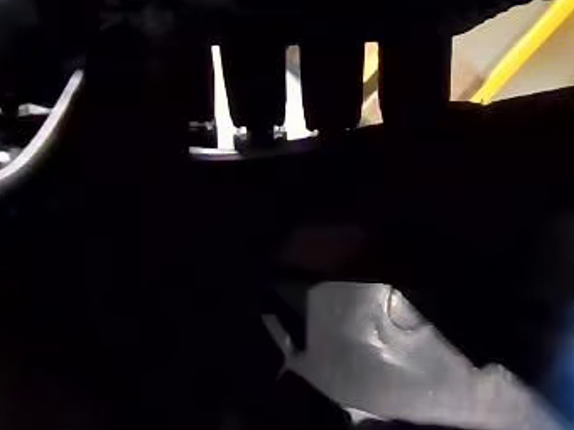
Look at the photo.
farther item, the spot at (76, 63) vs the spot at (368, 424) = the spot at (368, 424)
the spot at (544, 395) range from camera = 119 mm
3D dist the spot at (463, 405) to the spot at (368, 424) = 24 mm
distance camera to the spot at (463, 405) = 125 mm
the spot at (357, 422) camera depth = 136 mm
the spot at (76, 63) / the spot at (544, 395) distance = 117 mm
